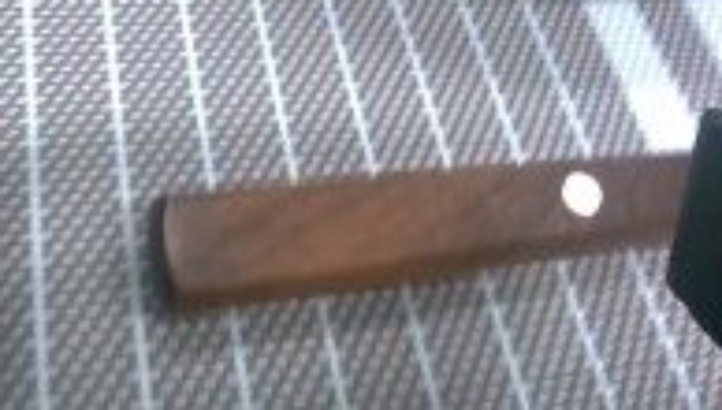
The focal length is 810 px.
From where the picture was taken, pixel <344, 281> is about 0.11 meters away.
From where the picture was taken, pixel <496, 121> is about 0.14 meters away.
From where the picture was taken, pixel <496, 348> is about 0.12 meters away.
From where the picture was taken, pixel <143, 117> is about 0.12 meters away.
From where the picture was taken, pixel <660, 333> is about 0.13 meters away.
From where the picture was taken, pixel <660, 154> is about 0.13 meters away.
